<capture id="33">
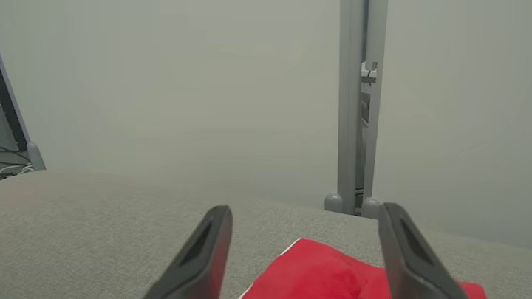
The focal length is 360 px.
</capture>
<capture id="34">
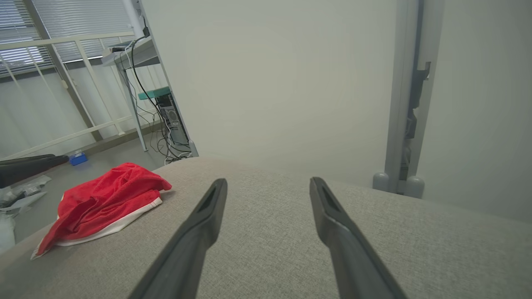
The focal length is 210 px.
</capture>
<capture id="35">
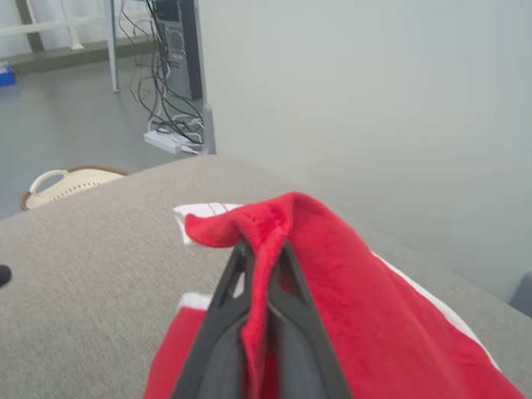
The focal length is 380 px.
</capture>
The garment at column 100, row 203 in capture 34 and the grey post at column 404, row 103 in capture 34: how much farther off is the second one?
14.5 centimetres

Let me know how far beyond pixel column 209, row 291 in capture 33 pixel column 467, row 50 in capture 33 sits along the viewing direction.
44.8 centimetres

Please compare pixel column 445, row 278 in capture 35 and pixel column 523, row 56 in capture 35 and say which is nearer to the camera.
Pixel column 445, row 278 in capture 35

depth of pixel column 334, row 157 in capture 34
59.8 centimetres

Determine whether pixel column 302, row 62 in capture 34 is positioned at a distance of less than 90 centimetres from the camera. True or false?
True

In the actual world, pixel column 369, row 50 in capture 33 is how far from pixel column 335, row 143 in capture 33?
17.3 centimetres

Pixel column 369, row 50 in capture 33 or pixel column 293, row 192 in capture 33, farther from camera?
Pixel column 293, row 192 in capture 33

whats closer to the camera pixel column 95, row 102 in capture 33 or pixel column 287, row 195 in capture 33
Pixel column 287, row 195 in capture 33

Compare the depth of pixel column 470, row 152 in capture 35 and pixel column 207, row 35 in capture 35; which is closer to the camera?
Pixel column 470, row 152 in capture 35

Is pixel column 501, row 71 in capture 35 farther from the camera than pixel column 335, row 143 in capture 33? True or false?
False

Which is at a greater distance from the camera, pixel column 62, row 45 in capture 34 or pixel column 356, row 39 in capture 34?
Pixel column 62, row 45 in capture 34

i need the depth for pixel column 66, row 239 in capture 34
28.5 centimetres

